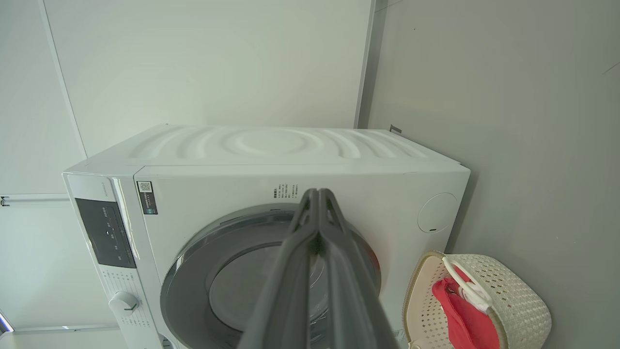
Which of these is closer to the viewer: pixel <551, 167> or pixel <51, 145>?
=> Pixel <551, 167>
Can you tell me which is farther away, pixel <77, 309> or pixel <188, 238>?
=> Pixel <77, 309>
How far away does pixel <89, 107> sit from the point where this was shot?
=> 88.5 cm
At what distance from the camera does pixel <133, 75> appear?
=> 86.7 cm
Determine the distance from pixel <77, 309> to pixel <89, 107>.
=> 109.9 cm
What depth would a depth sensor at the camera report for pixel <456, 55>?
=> 59.0 cm
